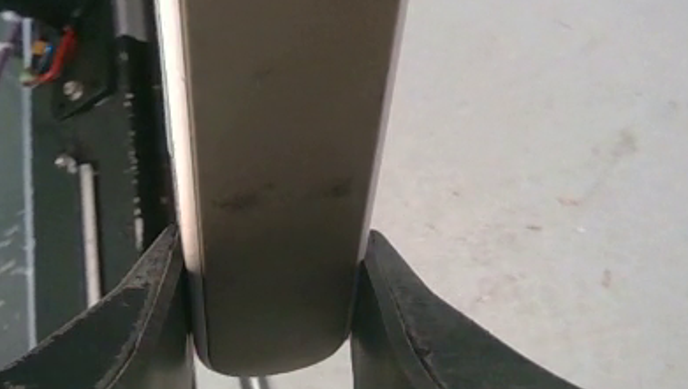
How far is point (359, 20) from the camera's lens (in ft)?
0.28

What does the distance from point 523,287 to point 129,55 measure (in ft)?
1.10

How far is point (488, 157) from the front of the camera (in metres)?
0.36

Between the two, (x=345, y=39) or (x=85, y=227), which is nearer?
(x=345, y=39)

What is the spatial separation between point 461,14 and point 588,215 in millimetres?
120

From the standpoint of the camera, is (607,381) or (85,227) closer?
(607,381)

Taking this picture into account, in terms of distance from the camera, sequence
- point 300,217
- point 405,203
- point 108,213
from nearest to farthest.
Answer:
point 300,217 < point 405,203 < point 108,213

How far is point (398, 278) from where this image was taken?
11.3 cm

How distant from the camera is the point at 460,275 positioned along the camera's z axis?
35.9 cm

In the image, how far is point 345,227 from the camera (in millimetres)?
113

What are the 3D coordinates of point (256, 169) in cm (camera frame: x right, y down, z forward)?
(-1.2, -0.3, 10.0)

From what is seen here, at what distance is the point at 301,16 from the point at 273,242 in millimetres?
39

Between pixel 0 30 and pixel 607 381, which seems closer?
pixel 607 381

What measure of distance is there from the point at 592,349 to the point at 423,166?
116 mm

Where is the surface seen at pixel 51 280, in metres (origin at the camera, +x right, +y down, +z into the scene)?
(-0.212, 0.062, 0.537)

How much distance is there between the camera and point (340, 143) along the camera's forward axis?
100 millimetres

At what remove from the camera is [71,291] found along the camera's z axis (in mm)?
522

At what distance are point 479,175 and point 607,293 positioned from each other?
0.08 metres

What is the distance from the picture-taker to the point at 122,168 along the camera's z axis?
51.7 centimetres

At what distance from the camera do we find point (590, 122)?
0.34 meters

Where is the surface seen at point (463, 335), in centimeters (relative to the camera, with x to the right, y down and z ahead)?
(1.4, 1.7, 9.3)

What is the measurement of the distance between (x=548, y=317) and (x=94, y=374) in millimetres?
280

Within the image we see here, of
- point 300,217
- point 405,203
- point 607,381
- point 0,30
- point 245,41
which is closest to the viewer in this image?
point 245,41
